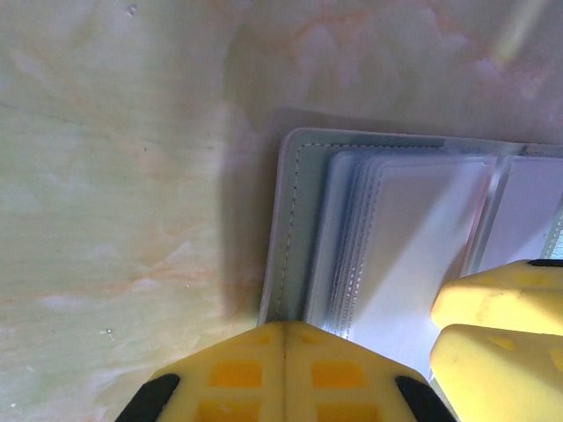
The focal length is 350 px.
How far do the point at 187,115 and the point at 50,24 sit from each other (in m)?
0.025

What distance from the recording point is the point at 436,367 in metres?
0.094

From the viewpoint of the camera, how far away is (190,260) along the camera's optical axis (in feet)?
0.256

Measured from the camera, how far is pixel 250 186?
0.261 feet

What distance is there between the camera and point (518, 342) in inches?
3.24

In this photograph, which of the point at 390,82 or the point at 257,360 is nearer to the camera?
the point at 257,360

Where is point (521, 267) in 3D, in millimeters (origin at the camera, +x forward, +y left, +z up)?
(120, -84, -20)

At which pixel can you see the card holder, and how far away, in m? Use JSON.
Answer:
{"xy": [294, 228], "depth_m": 0.085}

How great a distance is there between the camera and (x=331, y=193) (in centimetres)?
8.6

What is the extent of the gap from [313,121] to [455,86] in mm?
53

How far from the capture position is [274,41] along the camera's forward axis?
0.234ft

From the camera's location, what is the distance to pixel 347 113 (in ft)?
0.285

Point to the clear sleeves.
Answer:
(413, 237)

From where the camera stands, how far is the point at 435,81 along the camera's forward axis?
0.099 m

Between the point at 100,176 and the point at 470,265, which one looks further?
the point at 470,265

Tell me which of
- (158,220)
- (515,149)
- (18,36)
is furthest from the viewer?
(515,149)

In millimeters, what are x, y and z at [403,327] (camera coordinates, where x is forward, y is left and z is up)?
(114, -40, -39)

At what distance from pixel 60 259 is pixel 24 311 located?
12 millimetres
